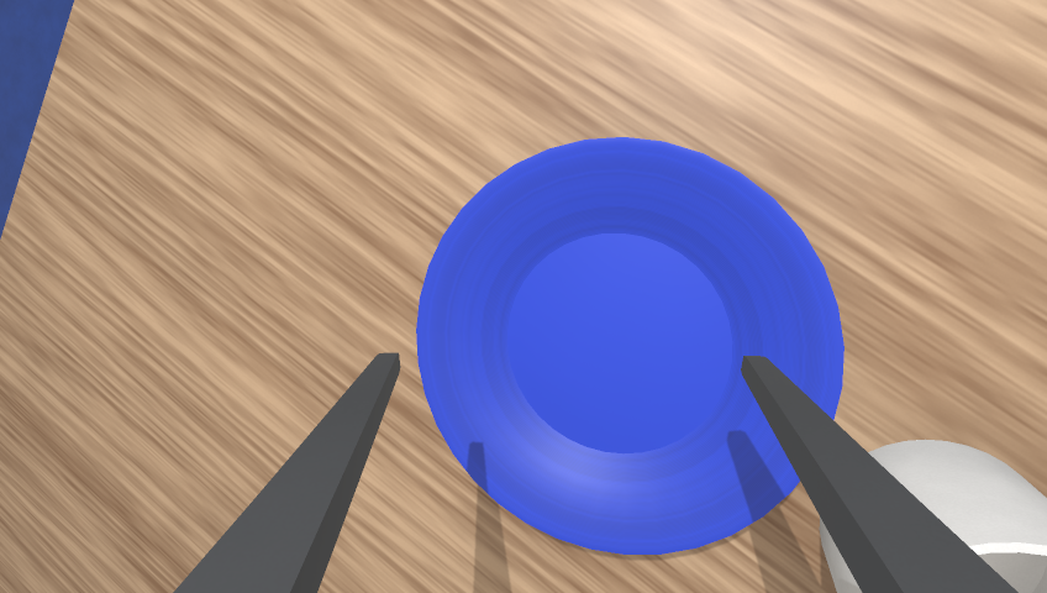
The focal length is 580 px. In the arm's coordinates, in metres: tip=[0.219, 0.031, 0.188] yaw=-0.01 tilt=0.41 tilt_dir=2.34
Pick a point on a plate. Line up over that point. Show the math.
Plate: at (624, 344)
Where the gripper would land: (623, 304)
Error right in the picture ≈ 0.001 m
Error up in the picture ≈ -0.018 m
Picture right, in the arm's axes = (cos(yaw), sin(yaw)) = (cos(-0.01), sin(-0.01)) = (1.000, -0.010)
Picture up, in the arm's axes = (-sin(yaw), cos(yaw)) = (0.010, 1.000)
Move = error right * picture right + error up * picture up = 0.001 * (1.000, -0.010) + (-0.018) * (0.010, 1.000) = (0.001, -0.018) m
Target = tip + move = (0.219, 0.031) + (0.001, -0.018) = (0.220, 0.013) m
Distance to move = sqrt(0.001^2 + (-0.018)^2) = 0.018 m
Lined up already (within 0.02 m)? 0.018 < 0.02, so yes
